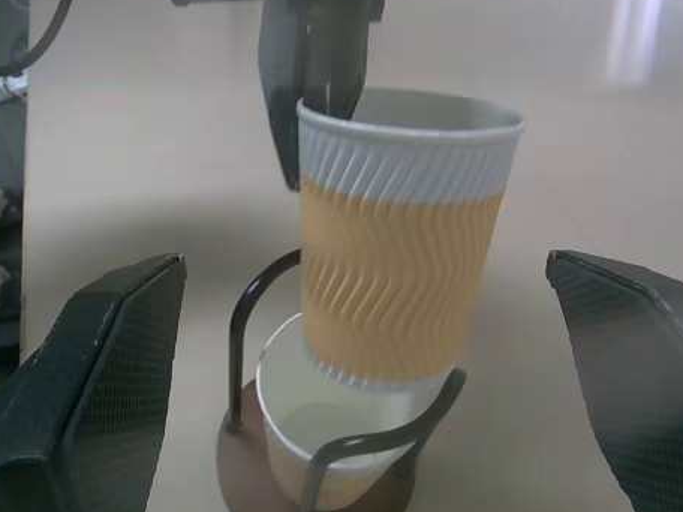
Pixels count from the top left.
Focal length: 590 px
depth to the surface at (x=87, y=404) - 6.3 cm
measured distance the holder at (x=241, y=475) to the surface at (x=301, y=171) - 18.3 cm
